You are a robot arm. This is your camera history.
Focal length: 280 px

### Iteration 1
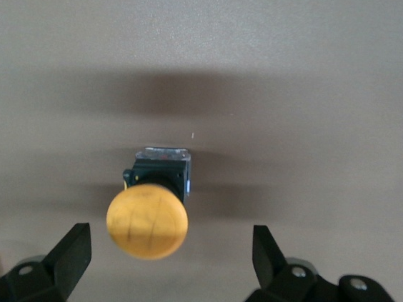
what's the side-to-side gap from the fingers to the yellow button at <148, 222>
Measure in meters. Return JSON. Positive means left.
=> {"left_m": 0.009}

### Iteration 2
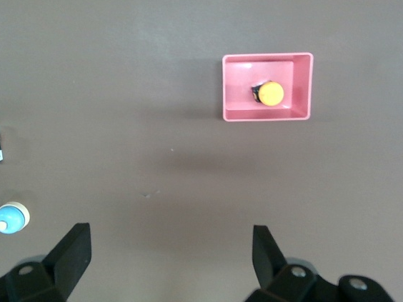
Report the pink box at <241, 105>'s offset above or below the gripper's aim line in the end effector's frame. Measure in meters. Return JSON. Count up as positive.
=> {"up_m": 0.066}
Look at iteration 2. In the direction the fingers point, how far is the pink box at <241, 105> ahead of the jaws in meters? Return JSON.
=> {"result_m": 0.372}
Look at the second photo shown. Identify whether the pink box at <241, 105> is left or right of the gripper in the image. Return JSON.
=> {"result": "right"}
